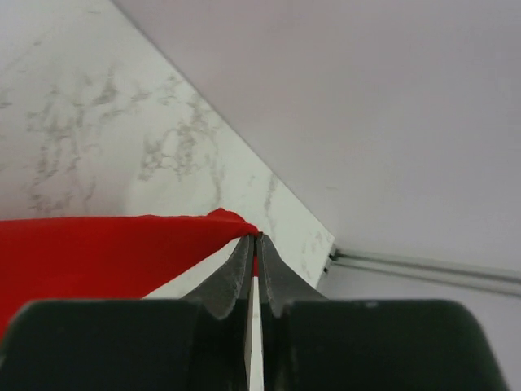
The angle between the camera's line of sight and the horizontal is 47°.
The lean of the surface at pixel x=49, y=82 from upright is 90°.
